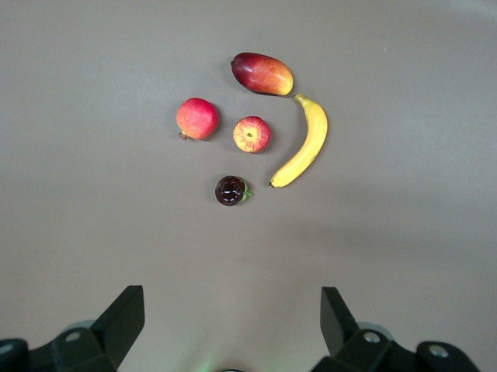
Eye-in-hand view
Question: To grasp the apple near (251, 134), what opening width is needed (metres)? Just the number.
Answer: 0.068

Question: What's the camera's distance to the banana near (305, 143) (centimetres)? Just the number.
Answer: 58.6

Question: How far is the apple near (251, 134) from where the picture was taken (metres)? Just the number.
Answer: 0.561

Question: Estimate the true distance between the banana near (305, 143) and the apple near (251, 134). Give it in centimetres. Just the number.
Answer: 10.8

